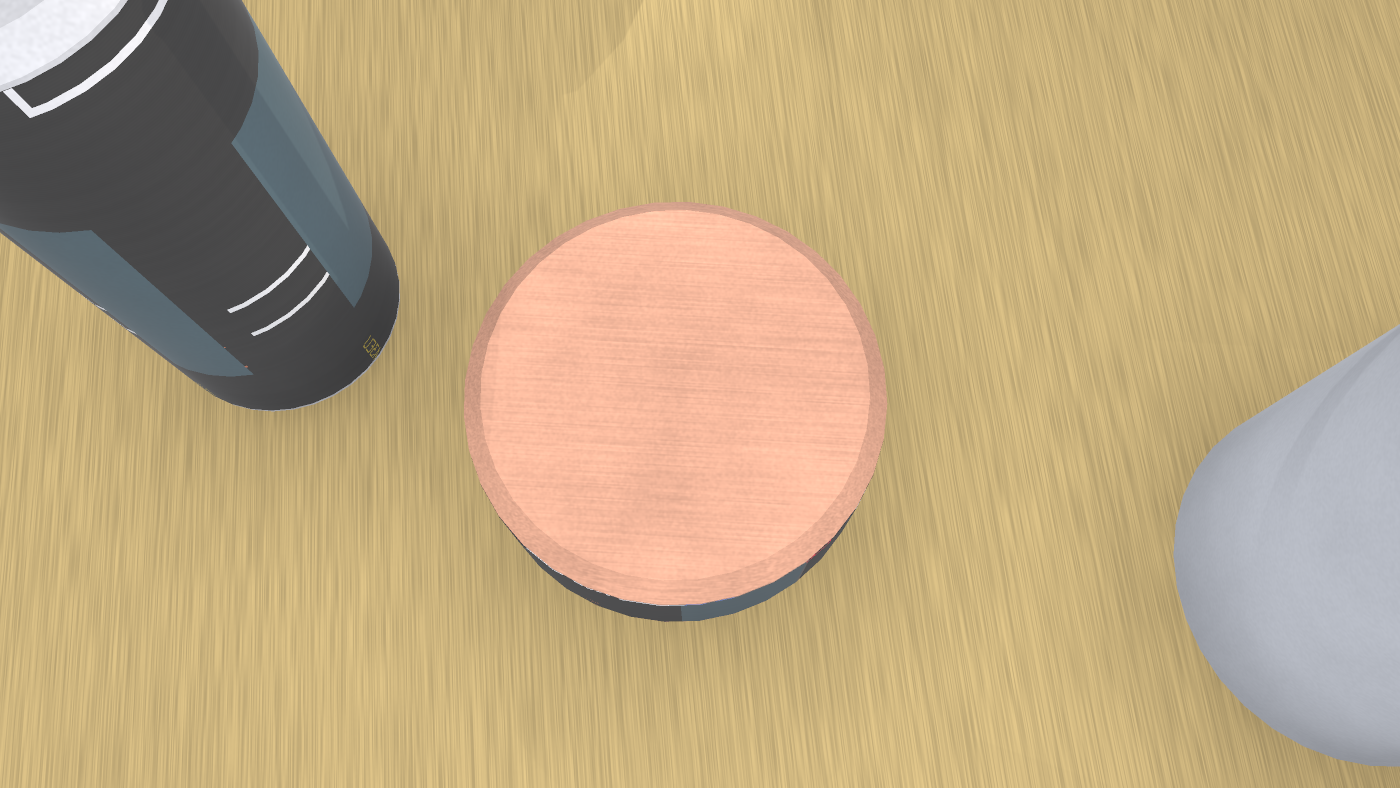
the can located at (x=675, y=409) distance from viewpoint (cm) ... 22.6
the point at (x=251, y=37) z-depth (cm) ... 17.9
the point at (x=274, y=125) z-depth (cm) ... 18.8
the point at (x=108, y=167) camera range (cm) ... 16.1
distance camera to the point at (x=122, y=351) (cm) ... 26.7
the point at (x=738, y=444) depth value (cm) ... 22.4
depth reading for the point at (x=419, y=725) (cm) ... 24.2
the point at (x=742, y=336) camera range (cm) ... 23.1
